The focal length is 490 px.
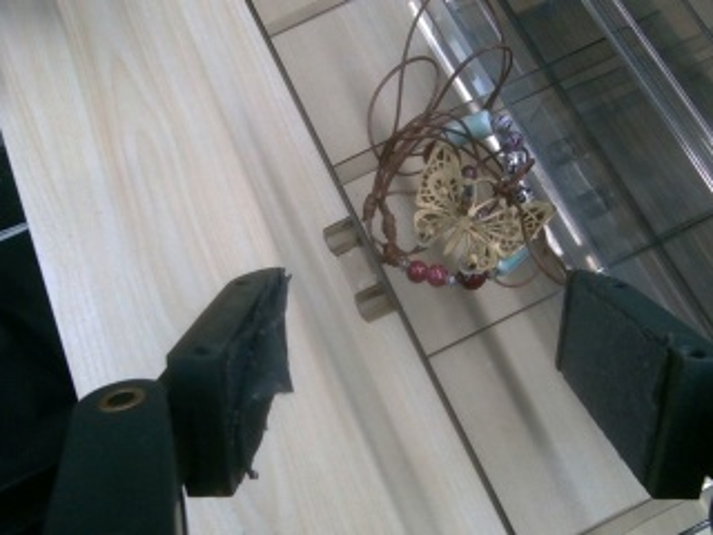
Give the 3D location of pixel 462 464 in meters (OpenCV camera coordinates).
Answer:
(0.048, 0.089, 0.216)

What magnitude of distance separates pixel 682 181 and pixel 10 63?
1.198 ft

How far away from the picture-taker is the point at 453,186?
166 millimetres

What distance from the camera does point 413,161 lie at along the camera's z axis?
17.1 cm

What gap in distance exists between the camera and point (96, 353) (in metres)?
0.23

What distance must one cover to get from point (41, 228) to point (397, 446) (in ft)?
0.66

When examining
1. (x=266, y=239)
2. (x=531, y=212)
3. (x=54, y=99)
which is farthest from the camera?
(x=54, y=99)

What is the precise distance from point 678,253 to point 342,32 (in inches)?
8.38

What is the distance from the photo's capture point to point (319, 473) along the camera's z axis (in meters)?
0.21

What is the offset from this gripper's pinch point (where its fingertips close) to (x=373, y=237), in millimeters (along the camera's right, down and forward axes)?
(-8, -19, 50)

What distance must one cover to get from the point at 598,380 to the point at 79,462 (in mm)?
82

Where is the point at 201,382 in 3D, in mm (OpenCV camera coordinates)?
(-22, 16, 68)

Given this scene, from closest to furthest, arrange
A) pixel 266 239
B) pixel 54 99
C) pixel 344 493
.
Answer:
pixel 344 493, pixel 266 239, pixel 54 99

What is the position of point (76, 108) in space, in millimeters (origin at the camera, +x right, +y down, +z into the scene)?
(-147, -84, 260)

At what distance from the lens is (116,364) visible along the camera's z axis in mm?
226

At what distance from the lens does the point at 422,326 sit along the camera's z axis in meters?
0.23

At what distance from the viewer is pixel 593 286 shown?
0.291 feet

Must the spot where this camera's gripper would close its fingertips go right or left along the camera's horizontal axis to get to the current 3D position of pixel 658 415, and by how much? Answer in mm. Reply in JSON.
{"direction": "right", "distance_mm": 31}

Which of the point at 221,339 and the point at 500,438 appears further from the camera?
the point at 500,438

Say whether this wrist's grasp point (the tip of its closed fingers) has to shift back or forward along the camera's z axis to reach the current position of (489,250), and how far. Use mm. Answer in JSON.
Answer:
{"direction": "forward", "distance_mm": 49}

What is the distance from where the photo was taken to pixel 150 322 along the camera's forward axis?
0.757 ft

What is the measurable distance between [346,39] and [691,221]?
0.680ft

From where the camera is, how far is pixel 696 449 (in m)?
0.07

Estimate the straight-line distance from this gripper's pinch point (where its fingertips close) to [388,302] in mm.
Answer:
43

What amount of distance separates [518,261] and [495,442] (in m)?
0.10

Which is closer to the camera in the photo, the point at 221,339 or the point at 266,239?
the point at 221,339

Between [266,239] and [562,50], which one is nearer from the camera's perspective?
[266,239]
